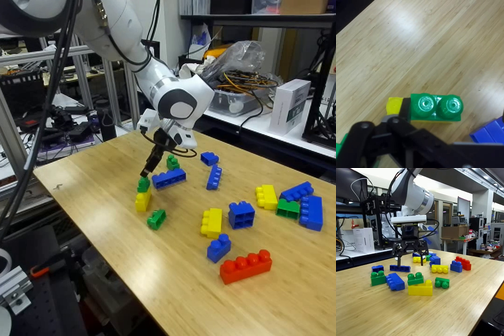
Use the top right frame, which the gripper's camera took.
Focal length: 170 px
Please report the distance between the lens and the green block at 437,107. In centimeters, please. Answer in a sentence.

The green block at 437,107 is at a depth of 20.7 centimeters.

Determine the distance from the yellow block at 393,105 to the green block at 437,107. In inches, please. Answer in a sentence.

Taking depth into account, the yellow block at 393,105 and the green block at 437,107 are 2.3 inches apart.

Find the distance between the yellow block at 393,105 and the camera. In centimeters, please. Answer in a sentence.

Measured from the camera, the yellow block at 393,105 is 22.3 centimeters away.

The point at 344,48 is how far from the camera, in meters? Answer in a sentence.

The estimated depth of the point at 344,48 from the camera is 0.316 meters.

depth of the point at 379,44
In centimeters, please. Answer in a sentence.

The z-distance from the camera to the point at 379,44 is 31.3 centimeters.

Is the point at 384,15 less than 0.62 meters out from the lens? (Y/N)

Y

